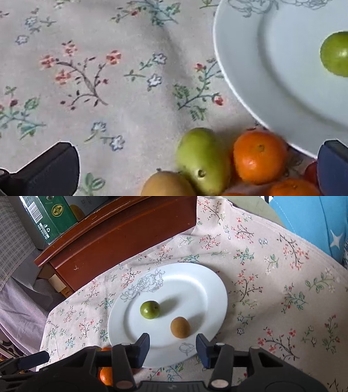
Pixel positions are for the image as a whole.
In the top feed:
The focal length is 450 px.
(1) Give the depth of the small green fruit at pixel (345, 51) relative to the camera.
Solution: Depth: 272 millimeters.
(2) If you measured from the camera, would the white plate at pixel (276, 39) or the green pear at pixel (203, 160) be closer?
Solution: The green pear is nearer the lens.
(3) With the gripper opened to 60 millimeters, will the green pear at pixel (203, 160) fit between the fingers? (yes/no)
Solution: yes
